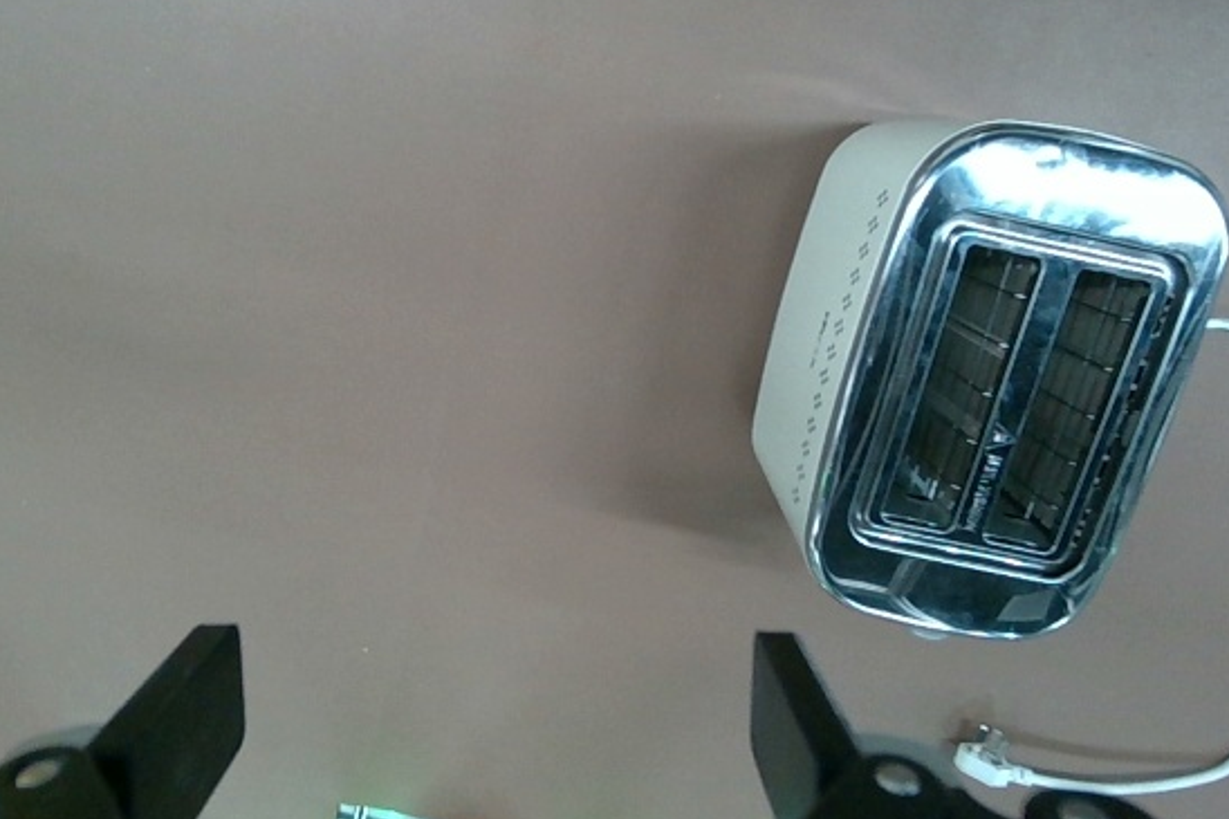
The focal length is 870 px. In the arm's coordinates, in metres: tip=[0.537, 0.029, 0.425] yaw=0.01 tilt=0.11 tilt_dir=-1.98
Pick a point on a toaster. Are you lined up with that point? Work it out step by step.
Toaster: at (996, 375)
Going straight down, the gripper lands at: (567, 286)
Offset right in the picture ≈ 0.207 m
Offset up in the picture ≈ -0.016 m
Picture right, in the arm's axes = (cos(yaw), sin(yaw)) = (cos(0.01), sin(0.01)) = (1.000, 0.010)
Picture up, in the arm's axes = (-sin(yaw), cos(yaw)) = (-0.010, 1.000)
Move = offset right × picture right + offset up × picture up = 0.207 × (1.000, 0.010) + (-0.016) × (-0.010, 1.000) = (0.207, -0.014) m
Goal = tip + move = (0.537, 0.029) + (0.207, -0.014) = (0.744, 0.015) m
Length of the move = √(0.207² + (-0.014)²) = 0.207 m
Lined up (within 0.02 m)? 0.207 ≥ 0.02, so no
